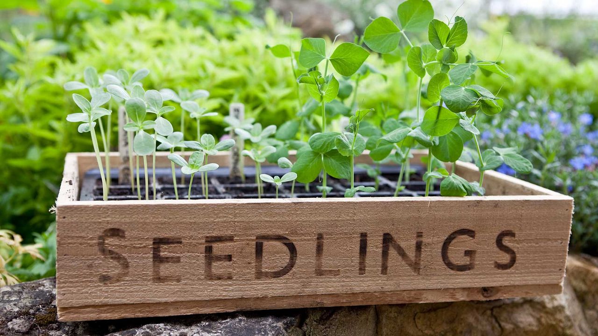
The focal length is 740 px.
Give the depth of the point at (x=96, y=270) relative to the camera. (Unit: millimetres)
537 millimetres

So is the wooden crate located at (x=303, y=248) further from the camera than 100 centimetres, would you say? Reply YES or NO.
NO

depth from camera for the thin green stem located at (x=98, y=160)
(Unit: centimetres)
59 centimetres

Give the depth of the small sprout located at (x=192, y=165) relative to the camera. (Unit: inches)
23 inches

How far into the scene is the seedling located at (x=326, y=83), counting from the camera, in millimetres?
588 millimetres

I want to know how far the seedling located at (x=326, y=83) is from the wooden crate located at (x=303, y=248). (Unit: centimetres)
13 centimetres

